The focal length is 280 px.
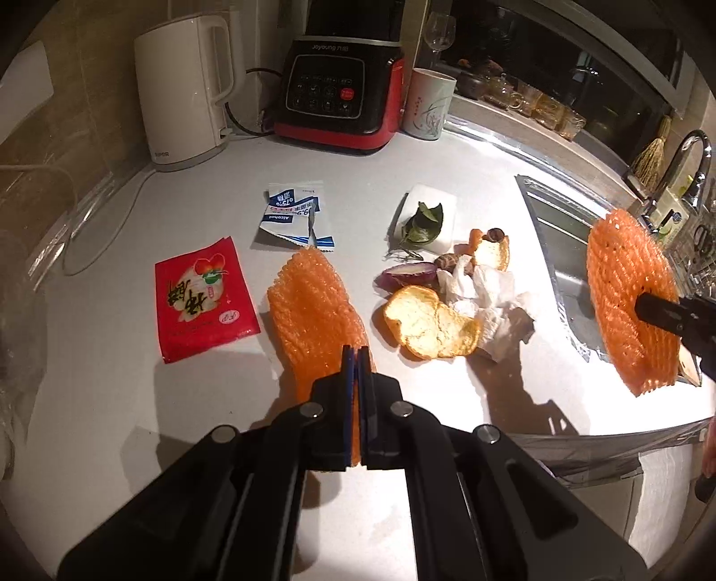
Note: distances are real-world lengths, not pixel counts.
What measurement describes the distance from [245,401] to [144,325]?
128mm

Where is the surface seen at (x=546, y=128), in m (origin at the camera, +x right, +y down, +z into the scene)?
(0.513, -0.433, 0.500)

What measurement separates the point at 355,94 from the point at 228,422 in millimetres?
421

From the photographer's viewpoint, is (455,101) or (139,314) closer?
(139,314)

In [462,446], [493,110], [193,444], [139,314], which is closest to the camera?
[462,446]

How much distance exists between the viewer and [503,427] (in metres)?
0.186

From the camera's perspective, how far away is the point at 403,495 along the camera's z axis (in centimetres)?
15.4

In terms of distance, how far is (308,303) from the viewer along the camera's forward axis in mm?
162

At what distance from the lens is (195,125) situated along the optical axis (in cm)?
31.3

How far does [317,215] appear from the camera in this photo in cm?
29.7

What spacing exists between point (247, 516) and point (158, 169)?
502mm

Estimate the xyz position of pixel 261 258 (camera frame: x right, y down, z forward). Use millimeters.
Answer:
(-91, -33, 262)

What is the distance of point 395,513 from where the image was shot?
0.478ft

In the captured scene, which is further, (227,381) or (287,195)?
(287,195)

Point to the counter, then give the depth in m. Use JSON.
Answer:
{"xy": [448, 179], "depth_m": 0.391}

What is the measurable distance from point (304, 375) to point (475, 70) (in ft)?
2.630

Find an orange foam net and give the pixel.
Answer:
[316, 309]

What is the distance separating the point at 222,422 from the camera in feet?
0.562

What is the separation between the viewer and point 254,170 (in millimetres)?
354
